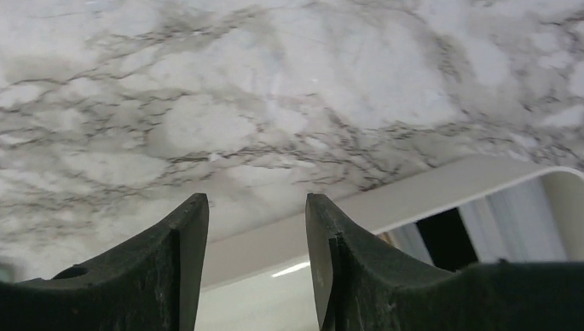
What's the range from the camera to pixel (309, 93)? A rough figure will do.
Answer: 11 inches
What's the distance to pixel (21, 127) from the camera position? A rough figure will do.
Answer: 10 inches
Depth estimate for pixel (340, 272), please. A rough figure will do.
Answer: 3 inches
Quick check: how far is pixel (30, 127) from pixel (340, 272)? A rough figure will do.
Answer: 11 inches
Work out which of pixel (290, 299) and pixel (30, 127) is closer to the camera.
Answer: Pixel (30, 127)
